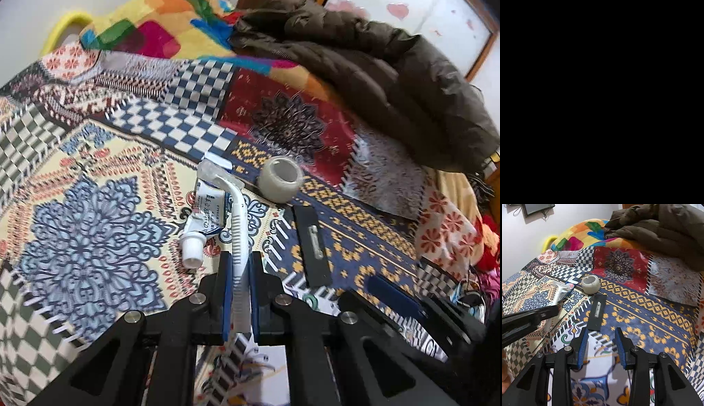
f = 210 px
Of the white razor seen at (238, 224) and the toothpaste tube seen at (207, 214), the more distant from the viewpoint is the toothpaste tube.
Seen from the camera, the surface at (398, 341) lies at a depth of 46 mm.
Measured from the camera, the bed quilt seen at (97, 245) is 118 mm away.
The distance from the camera to the surface at (386, 255) is 198 mm.
Relative to the camera, the surface at (342, 221) sits at a depth of 201 mm.
The segment joining the bed quilt seen at (97, 245) and the toothpaste tube seen at (207, 214) has a length of 85 mm.
The surface at (386, 255) lies at a distance from the surface at (342, 221) of about 72 mm.
The surface at (274, 93) and the surface at (240, 227) differ in depth, and the closer of them is the surface at (240, 227).
